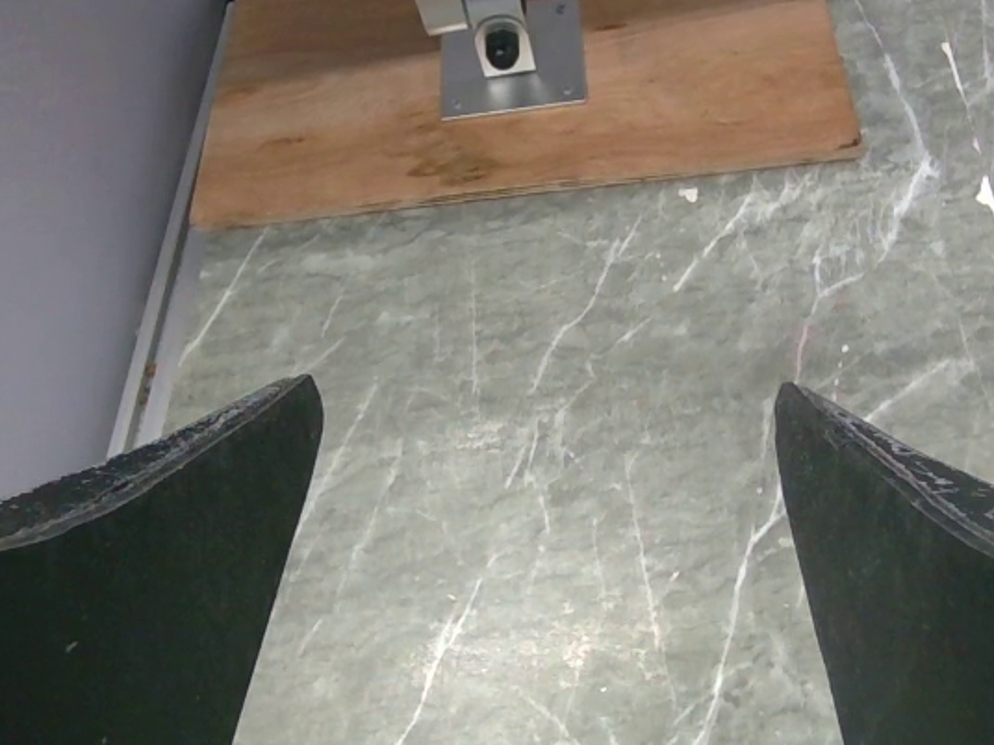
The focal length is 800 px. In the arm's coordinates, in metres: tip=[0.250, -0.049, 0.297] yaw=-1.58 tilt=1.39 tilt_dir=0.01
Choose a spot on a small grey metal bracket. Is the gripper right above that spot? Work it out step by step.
Small grey metal bracket: at (542, 88)
Where the gripper would land: (619, 615)
Gap right in the image ≈ -0.047 m
Gap up in the image ≈ 0.334 m
Image right, in the arm's axes = (cos(yaw), sin(yaw)) = (cos(-1.58), sin(-1.58)) = (-0.009, -1.000)
Image up, in the arm's axes = (-sin(yaw), cos(yaw)) = (1.000, -0.009)
Move = gap right · image right + gap up · image up = -0.047 · (-0.009, -1.000) + 0.334 · (1.000, -0.009) = (0.334, 0.044) m
Target = tip + move = (0.250, -0.049) + (0.334, 0.044) = (0.584, -0.005) m
Distance to move = √(0.334² + 0.044²) = 0.337 m
Lined up (within 0.02 m)? 0.337 ≥ 0.02, so no
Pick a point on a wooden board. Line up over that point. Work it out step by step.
Wooden board: at (718, 76)
Where the gripper would land: (619, 615)
Gap right in the image ≈ 0.071 m
Gap up in the image ≈ 0.335 m
Image right, in the arm's axes = (cos(yaw), sin(yaw)) = (cos(-1.58), sin(-1.58)) = (-0.009, -1.000)
Image up, in the arm's axes = (-sin(yaw), cos(yaw)) = (1.000, -0.009)
Move = gap right · image right + gap up · image up = 0.071 · (-0.009, -1.000) + 0.335 · (1.000, -0.009) = (0.334, -0.074) m
Target = tip + move = (0.250, -0.049) + (0.334, -0.074) = (0.584, -0.123) m
Distance to move = √(0.334² + (-0.074)²) = 0.342 m
Lined up before moving (within 0.02 m)? 0.342 ≥ 0.02, so no
